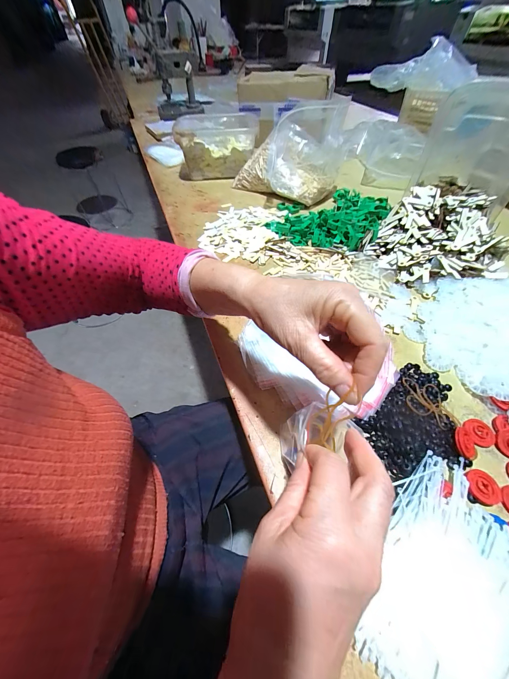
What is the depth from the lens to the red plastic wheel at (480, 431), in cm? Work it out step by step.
Edges: (471, 418), (489, 447)
Physical size across the view ≈ 4.1 cm
Size in pixels = √((489 - 471)² + (447 - 418)²) = 34 px
Focal length ≈ 240 px
Depth = focal length · physical size / size in pixels = 240 · 4.1 / 34 = 28.9 cm
